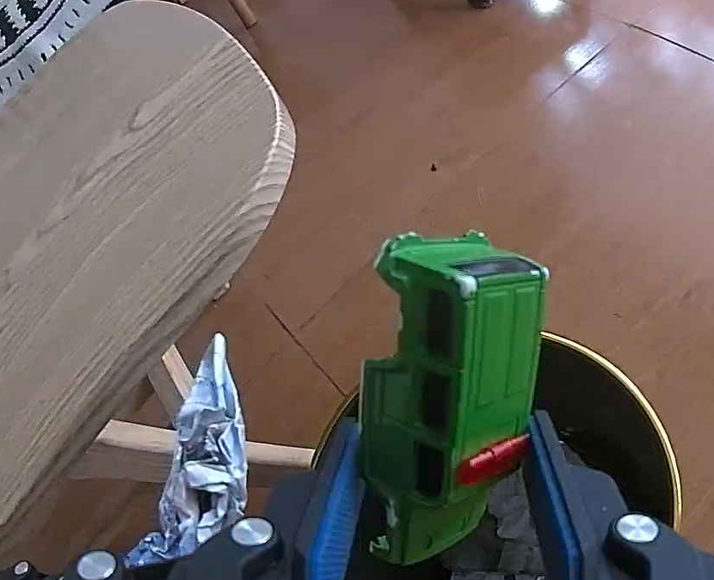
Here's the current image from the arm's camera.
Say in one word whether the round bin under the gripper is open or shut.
Open
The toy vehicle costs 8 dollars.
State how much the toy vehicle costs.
The toy vehicle costs 8 dollars.
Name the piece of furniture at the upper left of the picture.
A wooden table or stool
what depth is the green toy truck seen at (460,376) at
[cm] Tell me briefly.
Depth: 9.7 centimetres.
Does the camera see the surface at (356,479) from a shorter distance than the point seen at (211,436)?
Yes
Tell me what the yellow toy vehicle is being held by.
It's green; a gripper holds it.
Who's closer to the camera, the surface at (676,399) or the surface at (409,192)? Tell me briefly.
The surface at (676,399) is closest.
